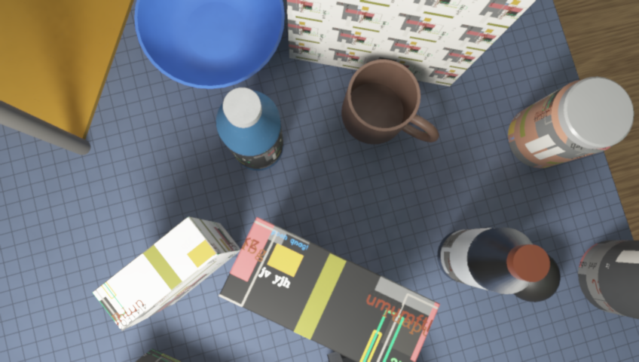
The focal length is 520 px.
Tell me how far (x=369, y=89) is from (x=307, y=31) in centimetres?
11.7

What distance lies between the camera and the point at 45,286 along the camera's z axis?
1.875 ft

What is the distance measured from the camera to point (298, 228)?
59.0cm

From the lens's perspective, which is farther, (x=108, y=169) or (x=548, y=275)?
(x=108, y=169)

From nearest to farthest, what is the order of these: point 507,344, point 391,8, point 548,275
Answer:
point 391,8 < point 548,275 < point 507,344

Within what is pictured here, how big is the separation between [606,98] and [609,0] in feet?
3.463

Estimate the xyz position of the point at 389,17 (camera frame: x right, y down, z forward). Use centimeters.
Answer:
(6.2, -14.4, 46.3)

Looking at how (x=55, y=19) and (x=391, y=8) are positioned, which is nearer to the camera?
(x=391, y=8)

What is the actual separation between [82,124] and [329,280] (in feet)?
1.203

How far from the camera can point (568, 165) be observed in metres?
0.612

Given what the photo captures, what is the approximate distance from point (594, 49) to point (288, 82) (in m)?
1.048

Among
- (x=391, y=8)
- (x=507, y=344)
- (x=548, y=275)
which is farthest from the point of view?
(x=507, y=344)

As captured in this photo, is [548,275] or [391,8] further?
[548,275]

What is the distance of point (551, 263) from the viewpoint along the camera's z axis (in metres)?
0.547

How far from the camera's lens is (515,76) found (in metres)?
0.621

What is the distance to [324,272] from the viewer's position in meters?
0.378

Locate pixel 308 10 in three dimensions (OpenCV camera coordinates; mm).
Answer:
(-10, -155, 477)

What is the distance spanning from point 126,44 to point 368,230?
0.351m

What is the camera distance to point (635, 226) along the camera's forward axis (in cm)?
128.1

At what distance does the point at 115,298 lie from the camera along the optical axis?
40.5 centimetres

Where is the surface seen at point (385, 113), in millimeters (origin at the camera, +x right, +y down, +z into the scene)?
(76, -78, 605)

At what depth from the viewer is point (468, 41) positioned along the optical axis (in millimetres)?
484

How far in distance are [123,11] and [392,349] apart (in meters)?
0.476
